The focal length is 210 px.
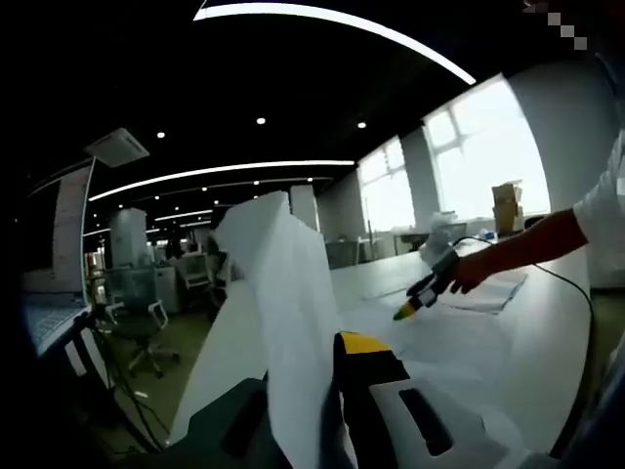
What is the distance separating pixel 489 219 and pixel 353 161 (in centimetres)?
347.7

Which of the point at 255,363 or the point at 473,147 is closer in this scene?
the point at 255,363

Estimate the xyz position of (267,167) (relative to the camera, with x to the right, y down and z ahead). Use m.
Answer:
(-1.654, -1.740, 4.909)

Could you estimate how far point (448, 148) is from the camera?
2.545 m

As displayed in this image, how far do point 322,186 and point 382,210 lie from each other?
101.98 inches

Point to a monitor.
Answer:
(68, 230)

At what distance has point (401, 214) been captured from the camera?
3.823 meters

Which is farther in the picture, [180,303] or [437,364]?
[180,303]

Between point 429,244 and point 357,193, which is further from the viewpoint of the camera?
point 357,193

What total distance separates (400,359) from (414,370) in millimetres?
39

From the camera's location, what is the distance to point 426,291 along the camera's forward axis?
37.1 cm

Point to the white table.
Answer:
[547,332]

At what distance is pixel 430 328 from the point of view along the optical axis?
0.342 meters

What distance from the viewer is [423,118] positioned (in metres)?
2.796

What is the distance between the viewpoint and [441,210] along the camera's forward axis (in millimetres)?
2847

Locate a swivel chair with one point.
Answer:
[137, 327]

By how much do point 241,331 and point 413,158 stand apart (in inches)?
140.90

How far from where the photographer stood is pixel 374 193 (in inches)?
180.00

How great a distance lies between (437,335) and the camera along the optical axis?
308 mm

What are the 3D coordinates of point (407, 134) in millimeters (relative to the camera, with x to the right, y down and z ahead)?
(1362, -1808, 3194)
